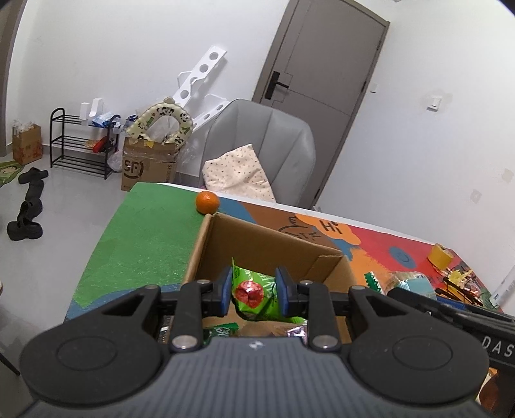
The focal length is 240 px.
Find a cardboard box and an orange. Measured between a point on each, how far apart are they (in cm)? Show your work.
Cardboard box: pixel (149, 161), depth ≈ 149.0 cm
Orange: pixel (208, 202), depth ≈ 40.2 cm
Offset across the image ≈ 72.6 cm
Depth offset = 149.0 − 40.2 = 108.8 cm
Straight-line distance = √(offset across the image² + depth offset²) = √(72.6² + 108.8²) = 130.8 cm
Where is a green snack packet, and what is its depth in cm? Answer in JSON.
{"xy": [254, 291], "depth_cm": 13.0}
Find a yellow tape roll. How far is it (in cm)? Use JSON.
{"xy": [440, 257], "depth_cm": 53.7}
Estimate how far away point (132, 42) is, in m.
1.27
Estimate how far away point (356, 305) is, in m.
0.08
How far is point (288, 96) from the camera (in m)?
1.69
